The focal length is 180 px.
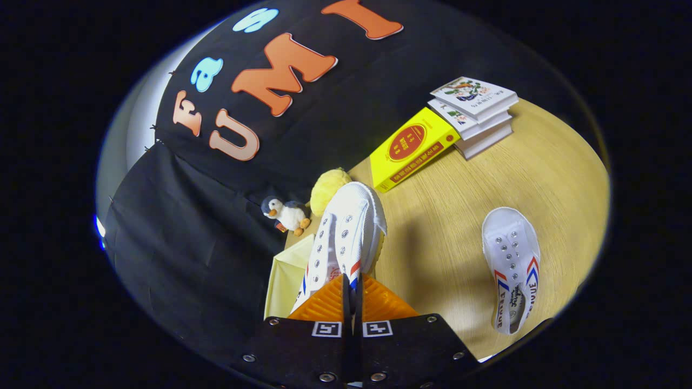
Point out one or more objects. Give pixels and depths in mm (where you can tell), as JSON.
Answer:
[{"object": "yellow book", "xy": [413, 147], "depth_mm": 407}, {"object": "small penguin toy", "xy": [287, 212], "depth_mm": 691}, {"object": "pale storage box", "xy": [288, 269], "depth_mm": 399}, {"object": "light wood-grain tabletop", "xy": [460, 216], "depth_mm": 286}, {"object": "white shoe", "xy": [346, 237]}, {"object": "round yellow plush", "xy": [326, 186], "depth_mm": 522}]

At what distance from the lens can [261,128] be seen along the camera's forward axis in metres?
0.647

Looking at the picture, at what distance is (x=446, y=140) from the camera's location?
1.122ft

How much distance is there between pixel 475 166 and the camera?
313 mm

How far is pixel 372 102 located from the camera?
1.796 feet

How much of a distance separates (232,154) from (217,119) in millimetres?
252

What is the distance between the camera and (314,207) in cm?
55.8

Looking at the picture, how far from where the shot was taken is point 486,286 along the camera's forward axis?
0.572 feet

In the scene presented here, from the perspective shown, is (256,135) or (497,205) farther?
(256,135)

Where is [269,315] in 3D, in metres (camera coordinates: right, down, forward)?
(-0.184, 0.287, 0.281)

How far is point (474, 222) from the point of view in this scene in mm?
257

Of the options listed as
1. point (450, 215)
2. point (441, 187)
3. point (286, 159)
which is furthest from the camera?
point (286, 159)

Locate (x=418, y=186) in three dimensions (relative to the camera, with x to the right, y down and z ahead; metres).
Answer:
(0.159, -0.042, 0.412)

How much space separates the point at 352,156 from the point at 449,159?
0.459m

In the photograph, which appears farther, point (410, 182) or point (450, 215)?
point (410, 182)

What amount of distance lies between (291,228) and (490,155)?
75.1 cm

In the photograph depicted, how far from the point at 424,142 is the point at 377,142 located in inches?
13.34

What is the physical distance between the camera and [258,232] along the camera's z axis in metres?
1.017
